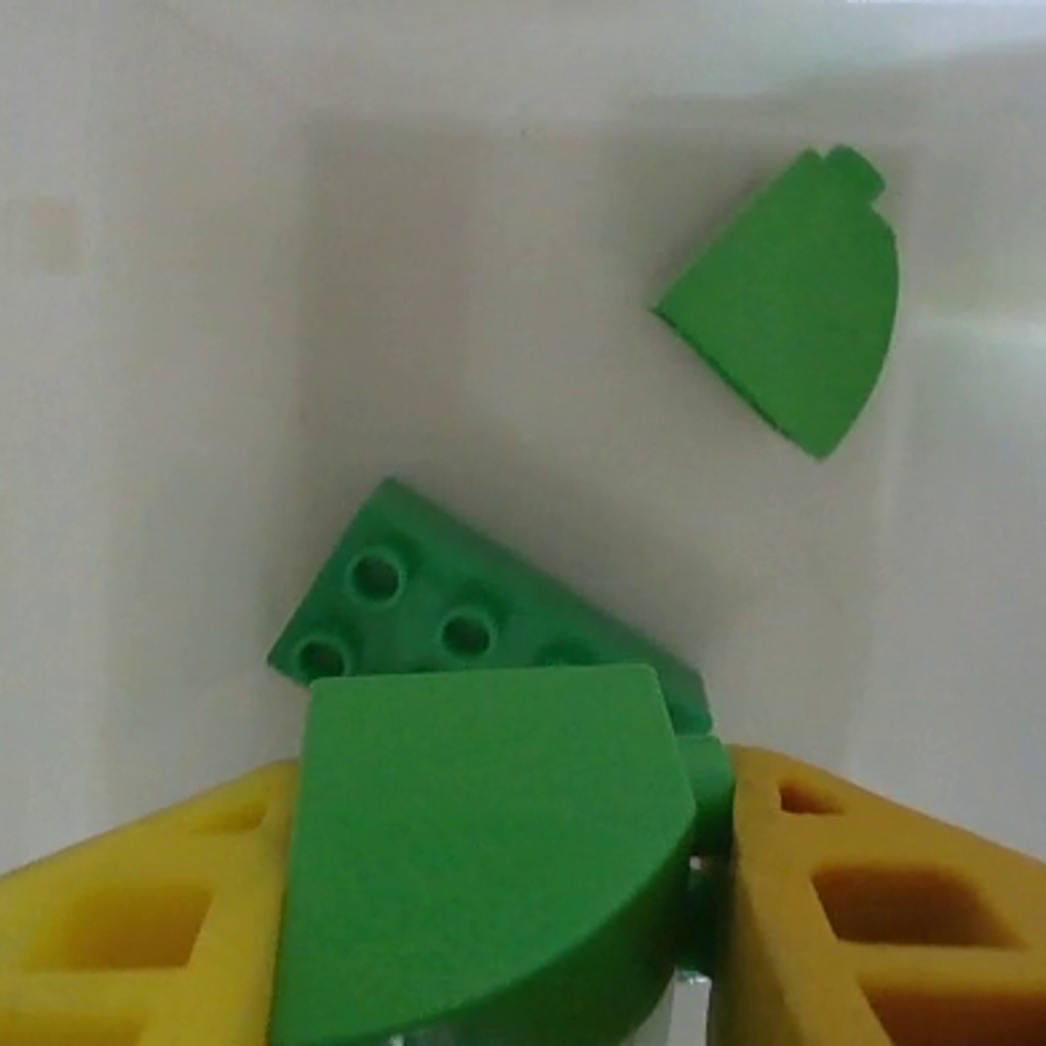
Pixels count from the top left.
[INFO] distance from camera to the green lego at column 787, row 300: 13.9 centimeters
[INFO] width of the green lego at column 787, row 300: 2.9 centimeters
